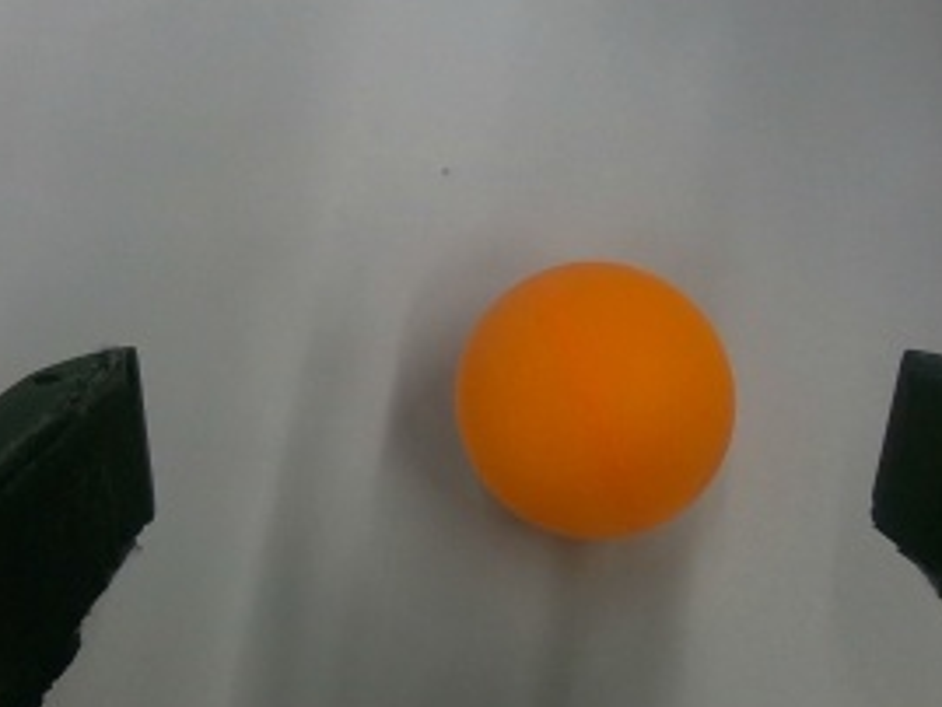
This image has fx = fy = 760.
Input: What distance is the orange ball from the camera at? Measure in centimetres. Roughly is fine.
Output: about 9 centimetres
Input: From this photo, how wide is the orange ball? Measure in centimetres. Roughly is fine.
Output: about 4 centimetres
